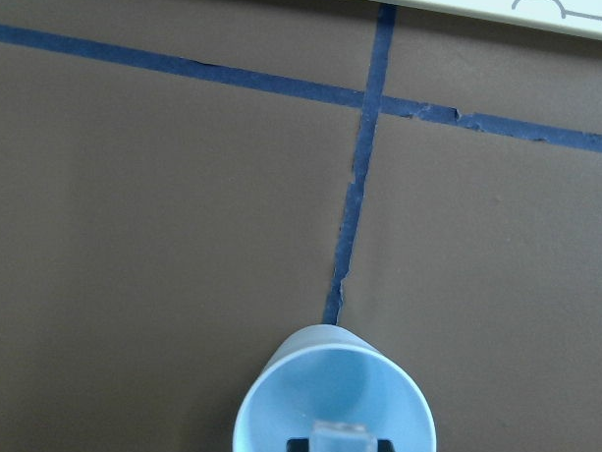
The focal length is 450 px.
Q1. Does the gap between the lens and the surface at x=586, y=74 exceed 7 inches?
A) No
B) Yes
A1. B

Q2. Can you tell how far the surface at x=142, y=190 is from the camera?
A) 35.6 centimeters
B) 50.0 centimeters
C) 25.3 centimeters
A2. C

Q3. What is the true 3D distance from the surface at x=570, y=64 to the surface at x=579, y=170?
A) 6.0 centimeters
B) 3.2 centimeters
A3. A

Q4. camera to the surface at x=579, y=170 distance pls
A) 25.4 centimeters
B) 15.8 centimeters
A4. A

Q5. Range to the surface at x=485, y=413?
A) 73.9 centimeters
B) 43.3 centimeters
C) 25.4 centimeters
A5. C

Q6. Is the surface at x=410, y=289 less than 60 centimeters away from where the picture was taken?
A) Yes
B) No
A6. A

